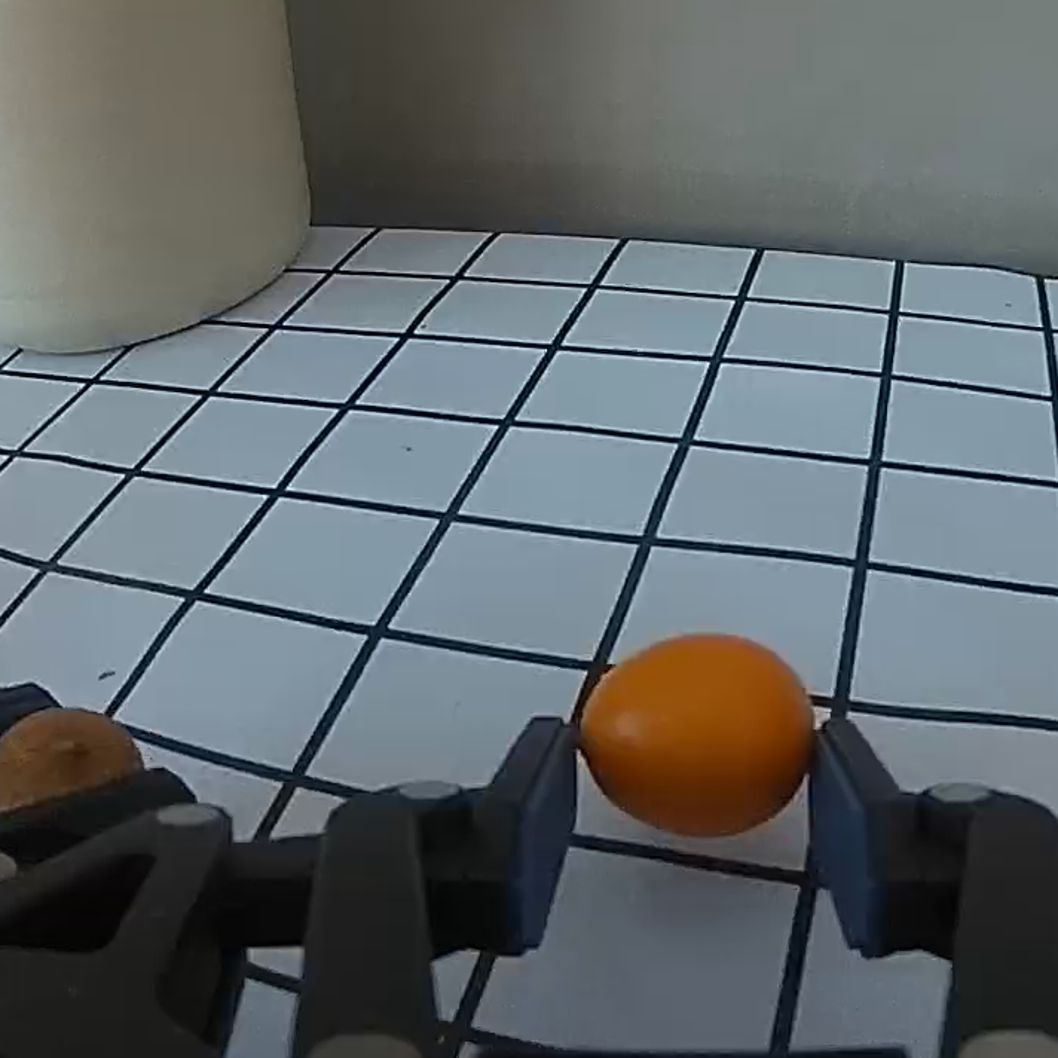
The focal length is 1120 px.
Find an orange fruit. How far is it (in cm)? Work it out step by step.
Position in the image: (700, 725)
Opposite edges: (696, 635), (696, 835)
Size in the image = 835 − 635 = 200 px
Physical size ≈ 2.5 cm
Depth = focal length × physical size ÷ size in the image = 1120 × 2.5 ÷ 200 = 14.0 cm
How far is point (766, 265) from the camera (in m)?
0.34
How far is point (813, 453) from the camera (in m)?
0.26
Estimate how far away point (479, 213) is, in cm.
41.2
